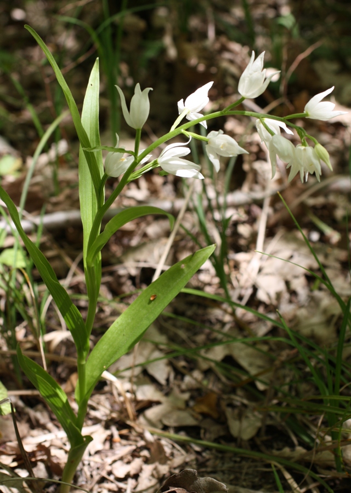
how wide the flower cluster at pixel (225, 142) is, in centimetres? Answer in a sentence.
A grasp on the flower cluster at pixel (225, 142) requires a jaw opening of about 6.4cm.

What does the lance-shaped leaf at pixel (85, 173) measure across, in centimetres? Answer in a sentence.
The estimated width of the lance-shaped leaf at pixel (85, 173) is 1.4cm.

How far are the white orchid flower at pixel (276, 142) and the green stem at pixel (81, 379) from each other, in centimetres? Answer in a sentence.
The white orchid flower at pixel (276, 142) and the green stem at pixel (81, 379) are 17.8cm apart.

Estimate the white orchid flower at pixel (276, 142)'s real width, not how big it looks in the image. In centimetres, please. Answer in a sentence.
Side to side, the width of the white orchid flower at pixel (276, 142) is about 1.7cm.

